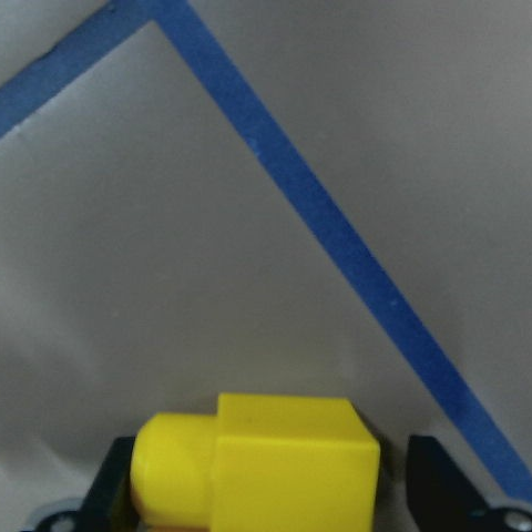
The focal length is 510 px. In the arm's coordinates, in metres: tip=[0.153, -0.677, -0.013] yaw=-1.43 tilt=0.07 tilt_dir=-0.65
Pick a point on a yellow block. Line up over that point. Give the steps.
Yellow block: pixel (274, 464)
Spot straight below the gripper: (278, 452)
Gap right in the image ~ -0.005 m
Gap up in the image ~ 0.015 m (measured in the arm's xy plane; from this camera angle, the point appears below the landing spot)
Image right, in the arm's axes = (cos(yaw), sin(yaw)) = (cos(-1.43), sin(-1.43)) = (0.140, -0.990)
Image up, in the arm's axes = (-sin(yaw), cos(yaw)) = (0.990, 0.140)
Move = gap right * image right + gap up * image up = -0.005 * (0.140, -0.990) + 0.015 * (0.990, 0.140) = (0.014, 0.007) m
New position = tip + move = (0.153, -0.677) + (0.014, 0.007) = (0.167, -0.670) m
Length of the move = sqrt(0.014**2 + 0.007**2) = 0.016 m
Already lined up (within 0.02 m)? 0.016 < 0.02, so yes
